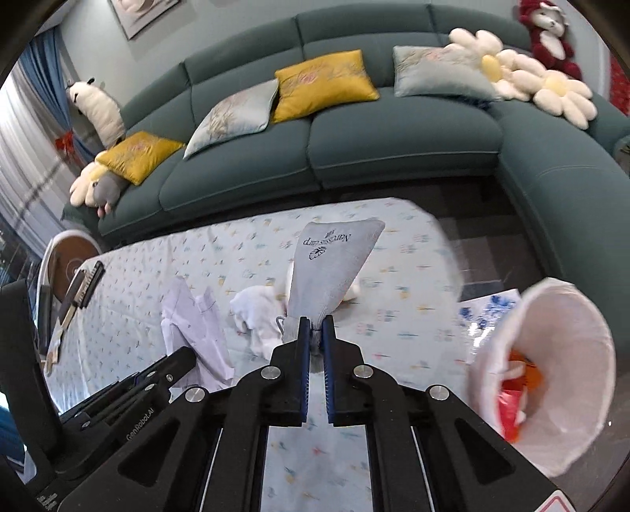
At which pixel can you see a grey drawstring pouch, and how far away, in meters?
(331, 268), 0.138 meters

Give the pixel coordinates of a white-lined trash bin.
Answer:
(559, 362)

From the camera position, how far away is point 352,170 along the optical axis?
2.512 ft

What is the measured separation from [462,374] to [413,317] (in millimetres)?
96

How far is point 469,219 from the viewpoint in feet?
2.793

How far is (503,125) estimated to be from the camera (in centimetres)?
57.0

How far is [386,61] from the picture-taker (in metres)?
0.823

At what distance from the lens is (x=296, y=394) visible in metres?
0.072

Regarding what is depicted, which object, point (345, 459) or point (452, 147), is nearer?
point (345, 459)

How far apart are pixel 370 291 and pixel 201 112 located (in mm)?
1413

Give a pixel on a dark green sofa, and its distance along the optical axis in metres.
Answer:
(354,150), 0.711 metres

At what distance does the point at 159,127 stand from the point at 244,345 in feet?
5.180

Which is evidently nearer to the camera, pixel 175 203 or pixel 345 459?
pixel 345 459

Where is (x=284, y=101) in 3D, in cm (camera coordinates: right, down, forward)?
(-13.0, -67.1, 83.9)

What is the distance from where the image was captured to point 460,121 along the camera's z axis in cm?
60.9

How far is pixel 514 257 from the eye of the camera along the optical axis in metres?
0.703

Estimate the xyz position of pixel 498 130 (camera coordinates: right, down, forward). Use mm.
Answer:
(631, -463, 572)

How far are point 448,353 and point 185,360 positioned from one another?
0.267m

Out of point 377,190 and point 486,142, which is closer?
point 486,142

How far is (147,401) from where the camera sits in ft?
0.283

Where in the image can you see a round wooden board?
(71,256)
